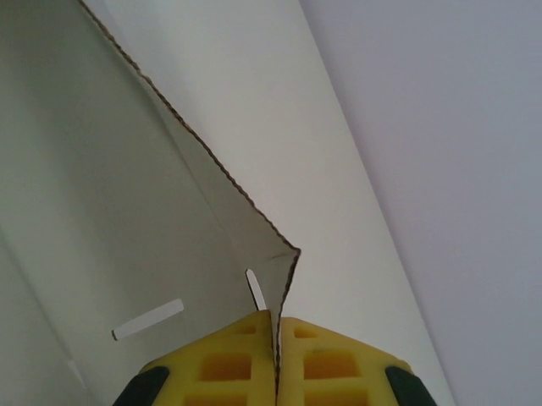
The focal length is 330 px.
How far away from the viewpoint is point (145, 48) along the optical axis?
269 mm

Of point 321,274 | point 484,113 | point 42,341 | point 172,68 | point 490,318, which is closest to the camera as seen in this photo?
point 42,341

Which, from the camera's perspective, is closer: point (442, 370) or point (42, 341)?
point (42, 341)

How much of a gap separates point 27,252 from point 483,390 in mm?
678

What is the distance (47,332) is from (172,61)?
22.5 centimetres

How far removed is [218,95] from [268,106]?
71 millimetres

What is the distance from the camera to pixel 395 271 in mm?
495

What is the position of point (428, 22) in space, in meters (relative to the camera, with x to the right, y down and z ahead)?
(0.209, -0.243, 0.441)

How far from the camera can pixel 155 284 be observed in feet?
0.69

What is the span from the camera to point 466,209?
0.48 metres

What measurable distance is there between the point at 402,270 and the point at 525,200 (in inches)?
7.45

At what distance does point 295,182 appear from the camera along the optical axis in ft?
1.22

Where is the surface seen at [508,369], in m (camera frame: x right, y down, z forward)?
(0.370, 0.262, 0.514)

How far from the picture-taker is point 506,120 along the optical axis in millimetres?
421

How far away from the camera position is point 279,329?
7.7 centimetres

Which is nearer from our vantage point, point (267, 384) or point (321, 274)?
point (267, 384)

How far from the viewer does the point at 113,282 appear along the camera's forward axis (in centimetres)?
19.8

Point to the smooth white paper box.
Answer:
(161, 194)
